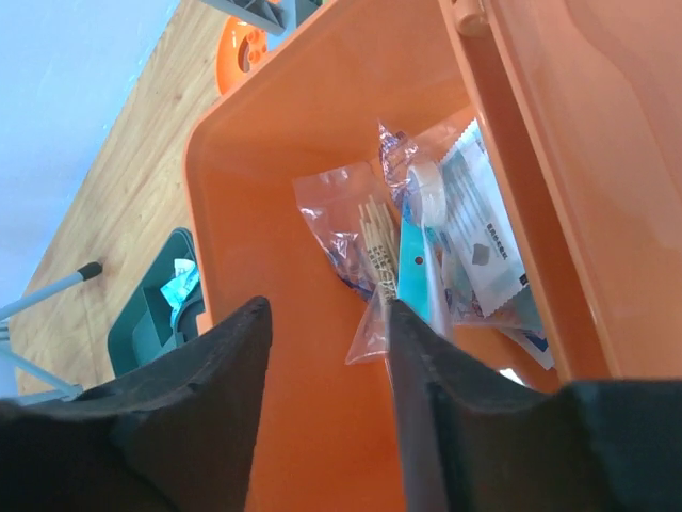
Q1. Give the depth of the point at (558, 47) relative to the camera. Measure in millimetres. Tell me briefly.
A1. From the lens, the point at (558, 47) is about 133 mm away.

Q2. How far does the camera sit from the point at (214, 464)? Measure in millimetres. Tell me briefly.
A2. The point at (214, 464) has a depth from the camera of 88 mm.

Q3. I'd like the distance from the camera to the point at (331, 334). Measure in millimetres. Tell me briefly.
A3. Measured from the camera, the point at (331, 334) is 272 mm away.

